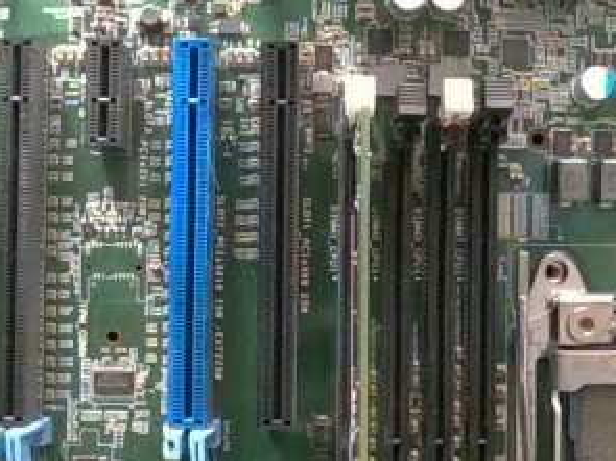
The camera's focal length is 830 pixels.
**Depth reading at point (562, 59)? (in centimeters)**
20.3

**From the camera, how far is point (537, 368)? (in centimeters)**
19.7

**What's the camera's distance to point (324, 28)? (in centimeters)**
20.3

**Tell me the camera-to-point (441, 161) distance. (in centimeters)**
19.9

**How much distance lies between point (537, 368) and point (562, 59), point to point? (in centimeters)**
7.6

